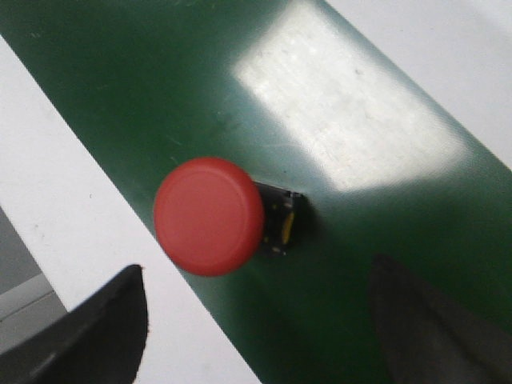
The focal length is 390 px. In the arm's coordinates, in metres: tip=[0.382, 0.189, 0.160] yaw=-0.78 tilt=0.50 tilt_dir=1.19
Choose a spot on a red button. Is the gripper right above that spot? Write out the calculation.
Red button: at (209, 206)
Spot straight below the gripper: (295, 263)
Gap right in the picture: about -0.015 m
Gap up in the picture: about 0.025 m
Picture right, in the arm's axes = (cos(yaw), sin(yaw)) = (cos(-0.78), sin(-0.78)) = (0.711, -0.703)
Picture up, in the arm's axes = (-sin(yaw), cos(yaw)) = (0.703, 0.711)
Move = gap right * picture right + gap up * picture up = -0.015 * (0.711, -0.703) + 0.025 * (0.703, 0.711) = (0.007, 0.028) m
Goal = tip + move = (0.382, 0.189) + (0.007, 0.028) = (0.389, 0.217) m
Distance to move = sqrt(0.007^2 + 0.028^2) = 0.029 m
Lined up (within 0.02 m)? 0.029 >= 0.02, so no
